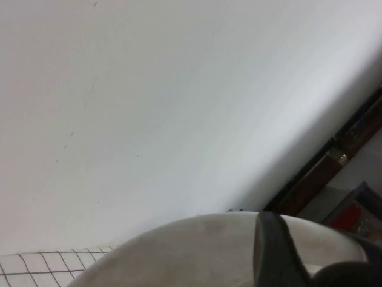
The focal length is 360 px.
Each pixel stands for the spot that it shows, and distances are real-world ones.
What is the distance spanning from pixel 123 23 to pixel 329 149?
3.006 feet

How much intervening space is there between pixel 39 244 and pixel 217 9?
1.336ft

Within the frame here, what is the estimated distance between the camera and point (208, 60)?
0.470m

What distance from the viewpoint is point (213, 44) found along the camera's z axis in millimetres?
455

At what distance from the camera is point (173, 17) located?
383mm

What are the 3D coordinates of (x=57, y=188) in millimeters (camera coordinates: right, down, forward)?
(-172, 59, 474)

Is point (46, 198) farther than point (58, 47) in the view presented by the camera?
Yes

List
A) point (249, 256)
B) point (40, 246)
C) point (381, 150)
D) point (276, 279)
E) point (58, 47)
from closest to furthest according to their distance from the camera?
point (276, 279)
point (249, 256)
point (58, 47)
point (40, 246)
point (381, 150)

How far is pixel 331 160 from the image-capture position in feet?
3.621

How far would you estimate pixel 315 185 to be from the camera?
1.127 meters

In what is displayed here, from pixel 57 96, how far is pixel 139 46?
0.097 m

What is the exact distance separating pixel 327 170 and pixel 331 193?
70 mm

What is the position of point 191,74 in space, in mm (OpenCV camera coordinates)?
(1, -89, 468)

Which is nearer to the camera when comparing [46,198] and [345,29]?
[46,198]

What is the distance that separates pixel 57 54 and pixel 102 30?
47 mm

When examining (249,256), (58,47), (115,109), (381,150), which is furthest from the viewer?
(381,150)

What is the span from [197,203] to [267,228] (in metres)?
0.720

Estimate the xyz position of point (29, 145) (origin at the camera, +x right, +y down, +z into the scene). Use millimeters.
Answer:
(-172, 2, 392)

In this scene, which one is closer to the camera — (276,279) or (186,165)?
(276,279)

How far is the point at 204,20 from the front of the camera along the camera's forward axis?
0.415m

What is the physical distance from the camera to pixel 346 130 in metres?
1.100

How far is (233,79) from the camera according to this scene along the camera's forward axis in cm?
53.9

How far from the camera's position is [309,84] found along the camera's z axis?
2.404 feet
